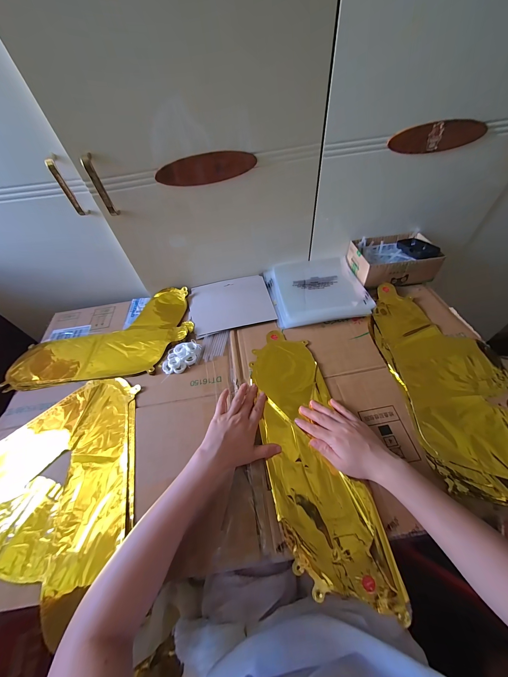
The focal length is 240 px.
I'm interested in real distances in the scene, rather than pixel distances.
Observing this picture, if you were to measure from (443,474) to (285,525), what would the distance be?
25.6cm

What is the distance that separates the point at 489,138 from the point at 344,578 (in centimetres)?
92.3

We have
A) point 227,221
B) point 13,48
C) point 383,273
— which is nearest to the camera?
point 13,48

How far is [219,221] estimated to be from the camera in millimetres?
652

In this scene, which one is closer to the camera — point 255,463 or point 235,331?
point 255,463

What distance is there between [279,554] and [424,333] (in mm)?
502

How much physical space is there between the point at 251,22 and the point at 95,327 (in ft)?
3.276

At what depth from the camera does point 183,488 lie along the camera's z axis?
32.0 centimetres

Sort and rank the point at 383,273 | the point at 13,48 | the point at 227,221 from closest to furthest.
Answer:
the point at 13,48 → the point at 383,273 → the point at 227,221

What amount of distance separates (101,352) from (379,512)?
0.619 m

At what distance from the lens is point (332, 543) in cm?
33.0

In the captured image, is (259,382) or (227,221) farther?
(227,221)

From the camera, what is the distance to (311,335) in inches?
21.41

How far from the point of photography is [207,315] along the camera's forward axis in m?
0.603

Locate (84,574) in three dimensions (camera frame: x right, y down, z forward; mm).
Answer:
(-231, 322, 326)

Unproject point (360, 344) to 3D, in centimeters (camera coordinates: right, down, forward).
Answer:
(22.9, 1.3, 51.5)

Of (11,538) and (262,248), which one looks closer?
(11,538)

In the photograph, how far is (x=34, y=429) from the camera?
0.451m

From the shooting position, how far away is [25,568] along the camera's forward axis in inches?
13.25

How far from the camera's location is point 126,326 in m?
0.604

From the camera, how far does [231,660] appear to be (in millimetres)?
344

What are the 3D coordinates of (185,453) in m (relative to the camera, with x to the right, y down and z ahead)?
(-0.116, 0.195, 0.405)

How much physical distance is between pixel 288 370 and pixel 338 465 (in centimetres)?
18.6
